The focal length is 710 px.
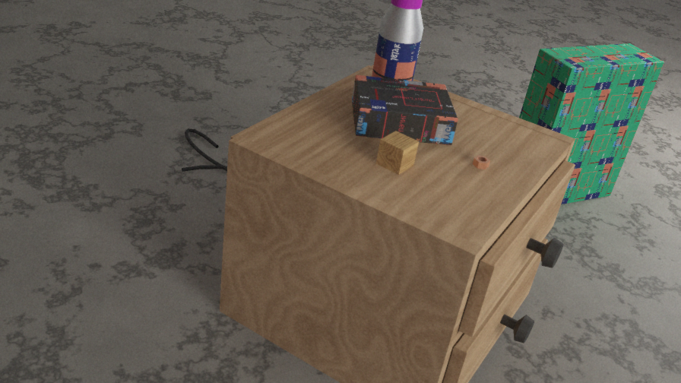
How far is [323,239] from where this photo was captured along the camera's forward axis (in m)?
0.607

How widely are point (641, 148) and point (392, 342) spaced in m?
0.758

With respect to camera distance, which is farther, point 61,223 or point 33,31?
point 33,31

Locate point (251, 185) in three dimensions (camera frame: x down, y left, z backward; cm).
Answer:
(-0.5, 7.9, -62.9)

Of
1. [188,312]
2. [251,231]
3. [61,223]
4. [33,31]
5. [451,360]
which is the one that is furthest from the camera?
[33,31]

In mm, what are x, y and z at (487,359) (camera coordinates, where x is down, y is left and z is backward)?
(170, -149, -723)

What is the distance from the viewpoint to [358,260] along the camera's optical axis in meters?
0.594

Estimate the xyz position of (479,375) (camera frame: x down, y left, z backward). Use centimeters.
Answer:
(18.2, -13.8, -70.2)

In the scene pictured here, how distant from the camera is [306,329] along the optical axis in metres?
0.666

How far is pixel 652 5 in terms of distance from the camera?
1946 mm

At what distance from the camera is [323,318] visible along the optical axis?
2.121 feet

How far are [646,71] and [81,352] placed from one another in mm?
749

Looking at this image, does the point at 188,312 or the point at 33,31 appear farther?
the point at 33,31

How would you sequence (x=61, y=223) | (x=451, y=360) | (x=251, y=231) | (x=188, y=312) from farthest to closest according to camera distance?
(x=61, y=223) → (x=188, y=312) → (x=251, y=231) → (x=451, y=360)

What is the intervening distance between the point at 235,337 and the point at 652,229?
604 millimetres

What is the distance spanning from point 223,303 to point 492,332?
0.268 meters

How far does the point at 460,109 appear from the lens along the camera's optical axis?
0.738 metres

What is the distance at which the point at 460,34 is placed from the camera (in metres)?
1.538

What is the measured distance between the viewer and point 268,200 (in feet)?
2.048

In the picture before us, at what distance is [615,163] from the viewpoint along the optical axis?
39.29 inches

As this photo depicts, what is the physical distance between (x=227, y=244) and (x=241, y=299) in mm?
62

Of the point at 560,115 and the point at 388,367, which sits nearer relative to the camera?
the point at 388,367

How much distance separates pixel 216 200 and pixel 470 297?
42.1 cm
